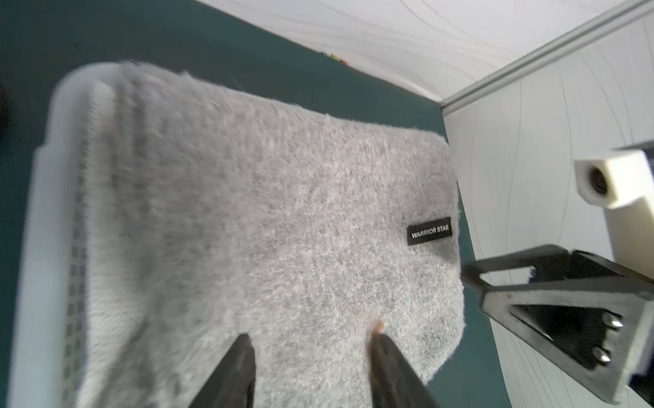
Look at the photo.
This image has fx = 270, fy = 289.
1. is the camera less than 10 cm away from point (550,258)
No
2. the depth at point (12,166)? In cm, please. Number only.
20.5
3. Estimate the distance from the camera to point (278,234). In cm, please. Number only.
17.4
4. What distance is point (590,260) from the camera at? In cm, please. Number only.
21.7
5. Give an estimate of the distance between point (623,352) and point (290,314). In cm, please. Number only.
19.5
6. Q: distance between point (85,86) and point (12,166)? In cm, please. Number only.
12.0
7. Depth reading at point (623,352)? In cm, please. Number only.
16.5
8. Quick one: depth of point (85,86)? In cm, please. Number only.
15.9
